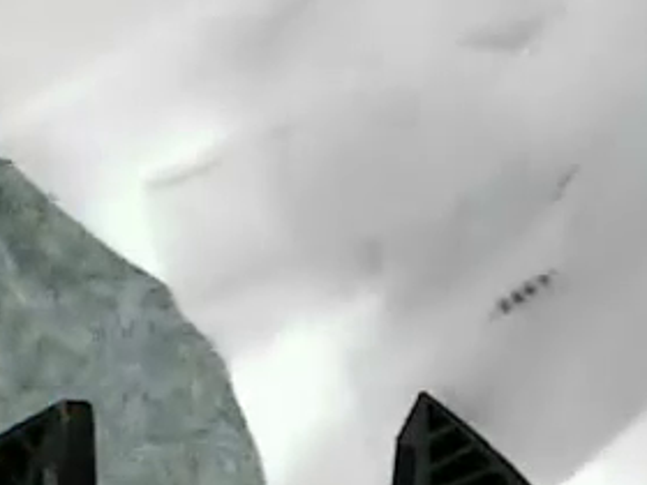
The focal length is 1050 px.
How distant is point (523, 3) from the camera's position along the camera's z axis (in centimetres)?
16.0

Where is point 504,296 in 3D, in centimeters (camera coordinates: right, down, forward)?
(2.8, 0.9, 17.3)

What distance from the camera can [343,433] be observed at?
7.00 inches

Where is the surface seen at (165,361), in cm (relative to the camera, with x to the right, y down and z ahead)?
(-2.7, 2.1, 17.9)

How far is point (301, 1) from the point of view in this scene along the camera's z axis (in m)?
0.156

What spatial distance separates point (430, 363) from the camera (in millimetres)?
174

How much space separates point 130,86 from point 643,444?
99 mm

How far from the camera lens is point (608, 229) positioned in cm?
17.1

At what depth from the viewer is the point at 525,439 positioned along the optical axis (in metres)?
0.176

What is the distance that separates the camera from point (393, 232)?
169 mm

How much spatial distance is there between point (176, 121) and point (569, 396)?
0.076 m

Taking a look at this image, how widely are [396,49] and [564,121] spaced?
0.028m

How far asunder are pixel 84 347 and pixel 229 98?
0.168ft

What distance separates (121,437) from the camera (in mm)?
184

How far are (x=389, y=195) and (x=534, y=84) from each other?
2.6 centimetres

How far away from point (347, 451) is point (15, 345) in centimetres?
6.0

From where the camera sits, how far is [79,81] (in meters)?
0.154

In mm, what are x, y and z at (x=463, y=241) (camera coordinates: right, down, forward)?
(21, 0, 170)
